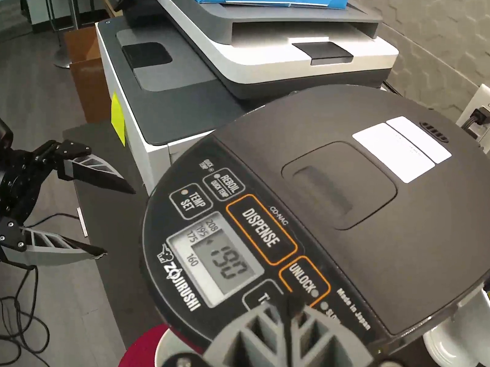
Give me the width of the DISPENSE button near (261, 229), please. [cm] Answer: Around 1.9 centimetres
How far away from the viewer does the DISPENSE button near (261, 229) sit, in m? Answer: Around 0.157 metres
